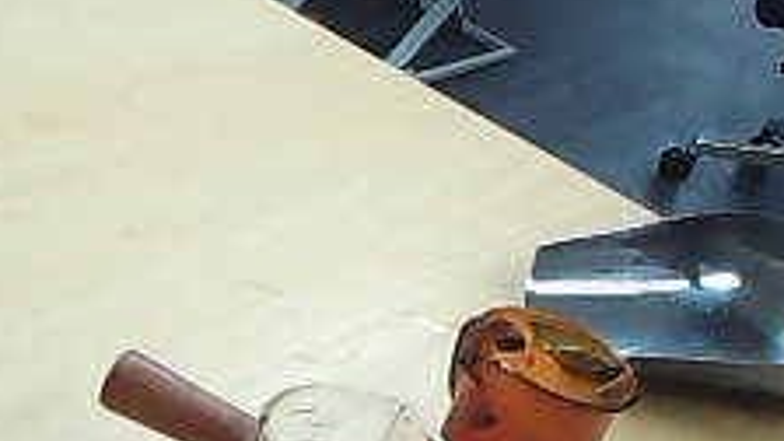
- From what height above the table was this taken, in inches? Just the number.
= 11.6
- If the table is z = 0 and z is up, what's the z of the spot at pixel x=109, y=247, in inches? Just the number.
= 0.0
